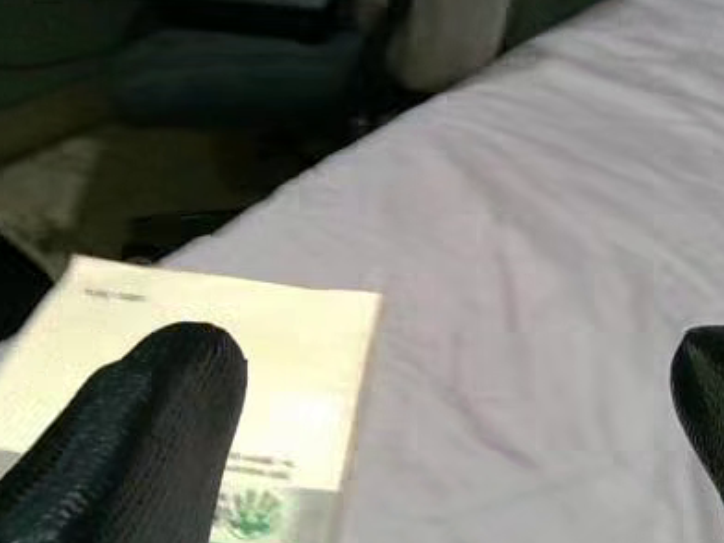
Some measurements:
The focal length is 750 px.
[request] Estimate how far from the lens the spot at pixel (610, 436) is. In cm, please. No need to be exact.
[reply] 39
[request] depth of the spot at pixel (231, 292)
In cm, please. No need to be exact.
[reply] 48
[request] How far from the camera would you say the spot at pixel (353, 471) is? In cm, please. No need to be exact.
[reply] 37
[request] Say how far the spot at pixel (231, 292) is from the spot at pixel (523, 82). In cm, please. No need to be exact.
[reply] 37
